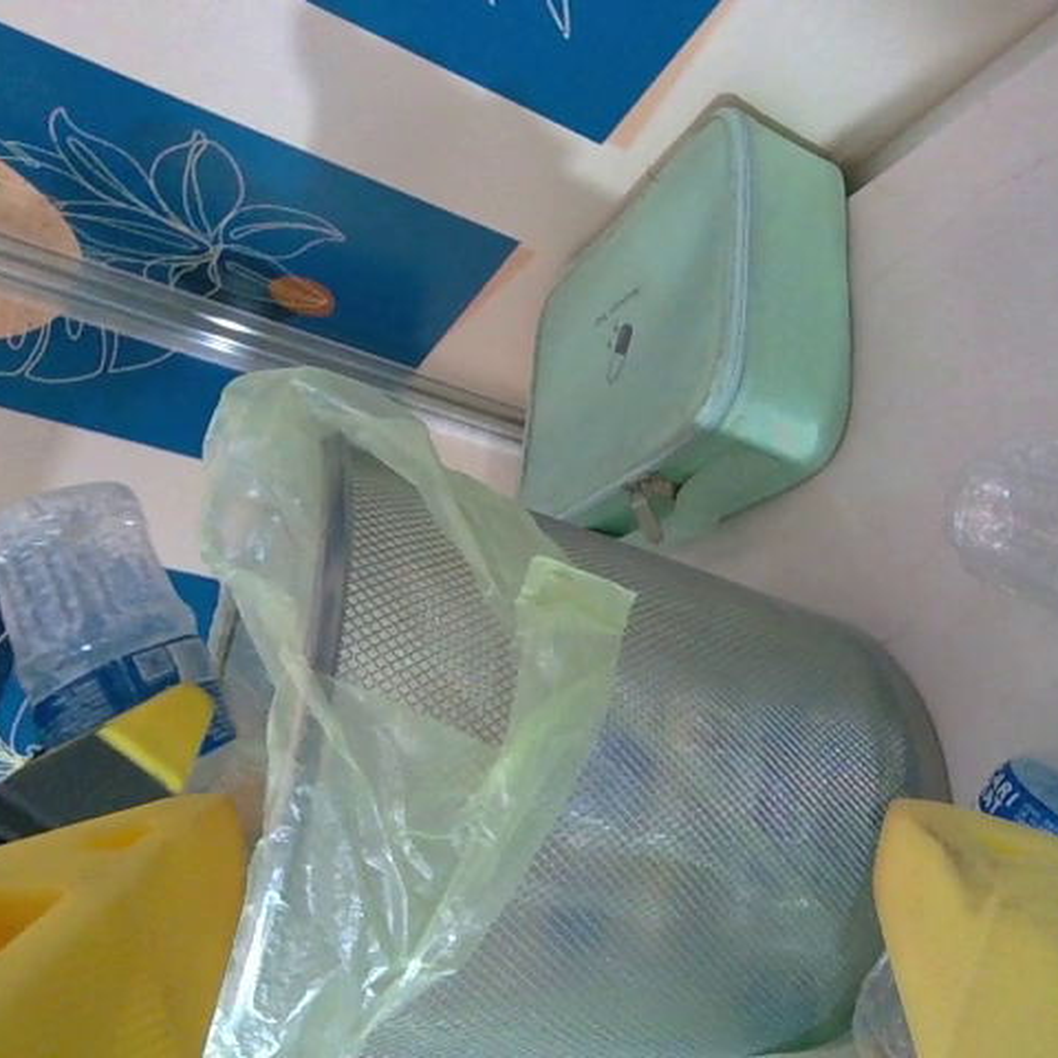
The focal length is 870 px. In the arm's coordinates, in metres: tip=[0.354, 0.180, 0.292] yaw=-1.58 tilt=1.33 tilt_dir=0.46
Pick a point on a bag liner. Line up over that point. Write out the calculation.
Bag liner: at (391, 776)
Spot straight below the gripper: right of the picture
Gap right in the picture ≈ -0.138 m
Gap up in the picture ≈ 0.048 m
Picture right, in the arm's axes = (cos(yaw), sin(yaw)) = (cos(-1.58), sin(-1.58)) = (-0.009, -1.000)
Picture up, in the arm's axes = (-sin(yaw), cos(yaw)) = (1.000, -0.009)
Move = gap right × picture right + gap up × picture up = -0.138 × (-0.009, -1.000) + 0.048 × (1.000, -0.009) = (0.049, 0.138) m
New position = tip + move = (0.354, 0.180) + (0.049, 0.138) = (0.403, 0.318) m
Length of the move = √(0.049² + 0.138²) = 0.146 m
Lined up to begin with (within 0.02 m)? 0.146 ≥ 0.02, so no
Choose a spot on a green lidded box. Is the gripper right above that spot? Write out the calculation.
Green lidded box: at (706, 331)
Spot straight below the gripper: right of the picture
Gap right in the picture ≈ -0.170 m
Gap up in the picture ≈ 0.322 m
Picture right, in the arm's axes = (cos(yaw), sin(yaw)) = (cos(-1.58), sin(-1.58)) = (-0.009, -1.000)
Picture up, in the arm's axes = (-sin(yaw), cos(yaw)) = (1.000, -0.009)
Move = gap right × picture right + gap up × picture up = -0.170 × (-0.009, -1.000) + 0.322 × (1.000, -0.009) = (0.324, 0.167) m
New position = tip + move = (0.354, 0.180) + (0.324, 0.167) = (0.678, 0.347) m
Length of the move = √(0.324² + 0.167²) = 0.365 m
Lined up (within 0.02 m)? 0.365 ≥ 0.02, so no
